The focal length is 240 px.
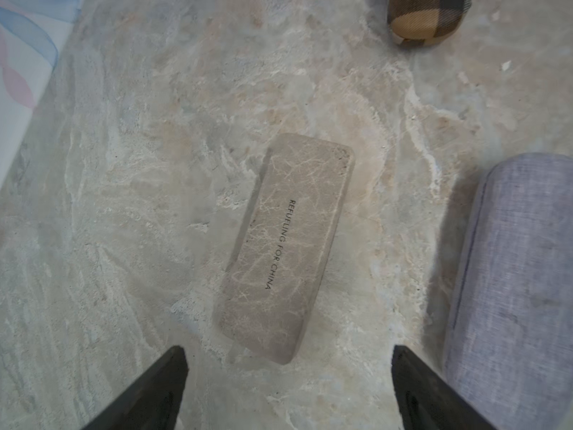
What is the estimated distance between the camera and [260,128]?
0.242 metres

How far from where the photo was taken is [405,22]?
19.0 cm

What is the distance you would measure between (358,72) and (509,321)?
0.209 meters

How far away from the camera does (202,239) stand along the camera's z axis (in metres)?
0.243

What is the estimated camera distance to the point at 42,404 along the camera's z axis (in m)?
0.272

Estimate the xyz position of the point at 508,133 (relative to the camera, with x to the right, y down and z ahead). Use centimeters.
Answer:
(16.9, -5.8, 18.2)

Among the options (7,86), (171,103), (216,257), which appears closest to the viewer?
(216,257)

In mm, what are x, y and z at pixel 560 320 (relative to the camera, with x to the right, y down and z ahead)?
(153, 55, 131)

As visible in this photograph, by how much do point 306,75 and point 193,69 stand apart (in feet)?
0.443

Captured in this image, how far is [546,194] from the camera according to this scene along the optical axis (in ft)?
0.466

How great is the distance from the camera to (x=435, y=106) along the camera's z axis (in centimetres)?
19.9

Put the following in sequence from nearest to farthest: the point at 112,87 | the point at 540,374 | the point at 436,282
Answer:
the point at 540,374, the point at 436,282, the point at 112,87

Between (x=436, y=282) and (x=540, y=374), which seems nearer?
(x=540, y=374)

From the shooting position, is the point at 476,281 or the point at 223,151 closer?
the point at 476,281

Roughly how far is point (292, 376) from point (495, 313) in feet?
0.495

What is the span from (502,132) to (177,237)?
0.299 m

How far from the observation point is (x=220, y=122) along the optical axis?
10.13 inches

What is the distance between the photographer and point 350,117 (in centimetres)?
21.8

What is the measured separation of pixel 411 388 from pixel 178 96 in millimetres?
316

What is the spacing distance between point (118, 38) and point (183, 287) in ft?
1.042

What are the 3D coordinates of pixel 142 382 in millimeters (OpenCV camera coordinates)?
(-41, 44, 68)

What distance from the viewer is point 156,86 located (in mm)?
291

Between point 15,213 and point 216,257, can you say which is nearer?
point 216,257
